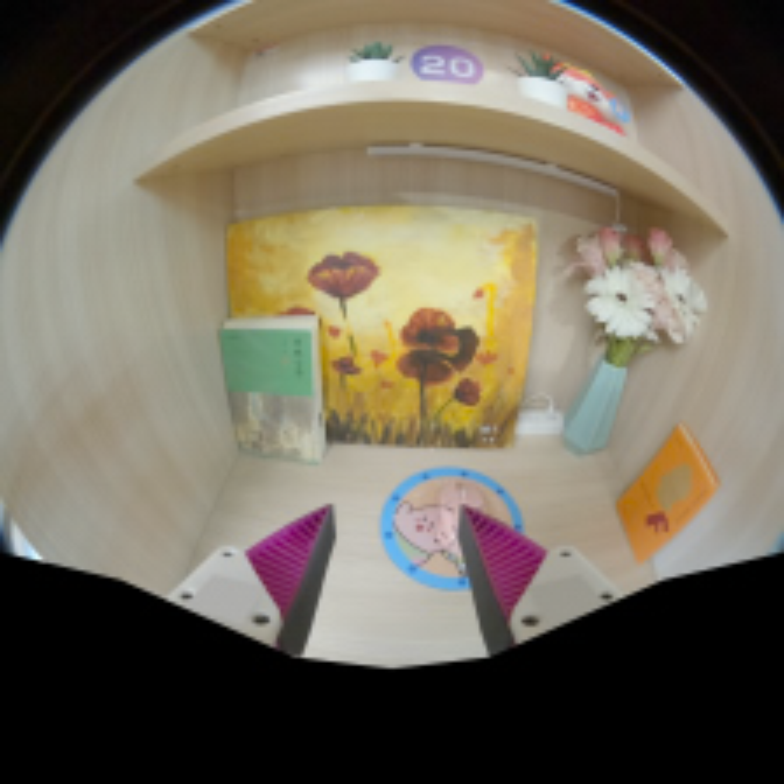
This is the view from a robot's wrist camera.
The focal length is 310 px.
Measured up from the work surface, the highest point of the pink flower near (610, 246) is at 40.7 cm.
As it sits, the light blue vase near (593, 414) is 18.9 cm tall.
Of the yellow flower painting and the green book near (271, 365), the yellow flower painting is taller.
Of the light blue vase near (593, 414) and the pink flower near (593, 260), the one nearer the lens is the pink flower.
